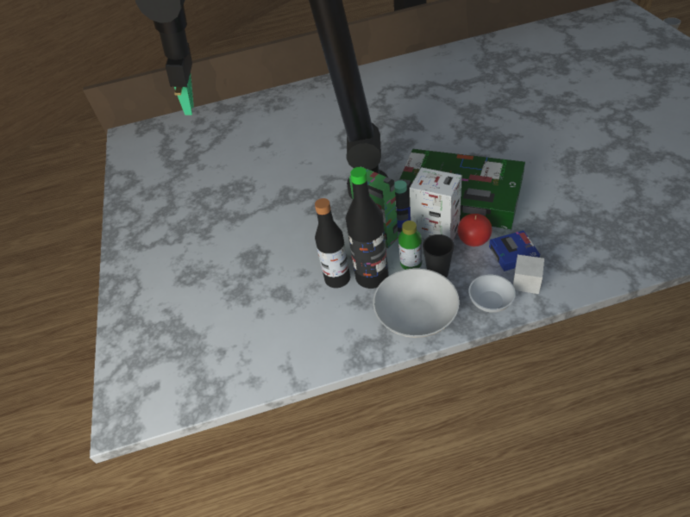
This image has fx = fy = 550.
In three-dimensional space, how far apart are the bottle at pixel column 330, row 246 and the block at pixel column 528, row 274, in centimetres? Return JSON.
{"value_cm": 41.0}
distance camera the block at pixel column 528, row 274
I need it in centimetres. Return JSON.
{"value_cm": 112.8}
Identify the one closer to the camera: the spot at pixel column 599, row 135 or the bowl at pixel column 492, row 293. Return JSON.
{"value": "bowl at pixel column 492, row 293"}
